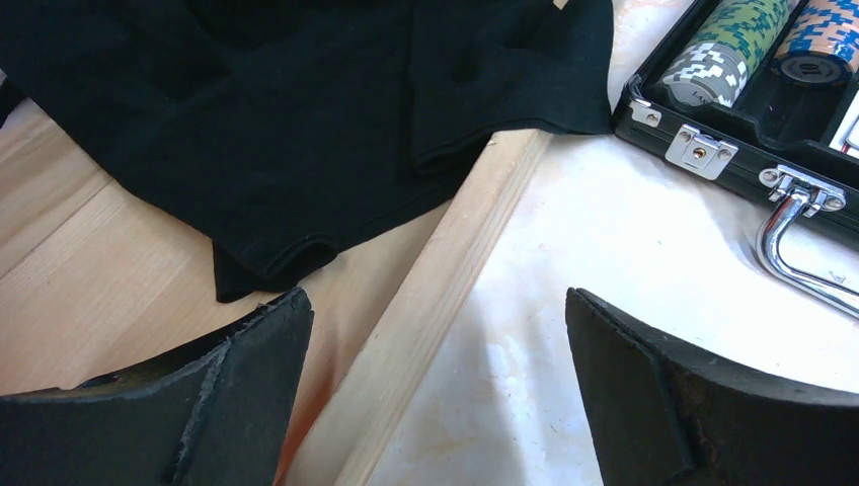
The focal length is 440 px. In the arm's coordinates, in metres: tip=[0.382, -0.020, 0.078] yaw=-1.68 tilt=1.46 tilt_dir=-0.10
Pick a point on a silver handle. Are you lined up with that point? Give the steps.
Silver handle: pixel (797, 201)
Going straight down, the gripper lands at: (439, 319)
Gap right in the picture ≈ 0.164 m
Gap up in the picture ≈ 0.059 m
Picture right, in the arm's axes = (cos(yaw), sin(yaw)) = (cos(-1.68), sin(-1.68)) = (-0.109, -0.994)
Picture up, in the arm's axes = (-sin(yaw), cos(yaw)) = (0.994, -0.109)
Move = gap right × picture right + gap up × picture up = 0.164 × (-0.109, -0.994) + 0.059 × (0.994, -0.109) = (0.041, -0.169) m
Goal = tip + move = (0.382, -0.020) + (0.041, -0.169) = (0.423, -0.189) m
Distance to move = √(0.041² + (-0.169)²) = 0.174 m
Lined up (within 0.02 m)? 0.174 ≥ 0.02, so no
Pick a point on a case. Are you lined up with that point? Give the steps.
Case: pixel (753, 146)
Going straight down, the gripper lands at: (439, 319)
Gap right in the picture ≈ 0.154 m
Gap up in the picture ≈ 0.091 m
Picture right, in the arm's axes = (cos(yaw), sin(yaw)) = (cos(-1.68), sin(-1.68)) = (-0.109, -0.994)
Picture up, in the arm's axes = (-sin(yaw), cos(yaw)) = (0.994, -0.109)
Move = gap right × picture right + gap up × picture up = 0.154 × (-0.109, -0.994) + 0.091 × (0.994, -0.109) = (0.074, -0.163) m
Goal = tip + move = (0.382, -0.020) + (0.074, -0.163) = (0.456, -0.183) m
Distance to move = √(0.074² + (-0.163)²) = 0.179 m
Lined up (within 0.02 m)? 0.179 ≥ 0.02, so no
